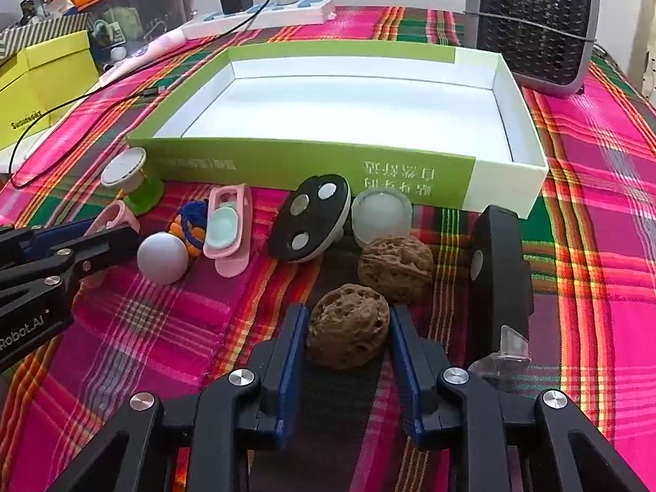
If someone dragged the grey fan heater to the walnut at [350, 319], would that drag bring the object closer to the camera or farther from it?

closer

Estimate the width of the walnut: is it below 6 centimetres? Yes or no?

Yes.

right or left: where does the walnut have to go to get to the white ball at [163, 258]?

left

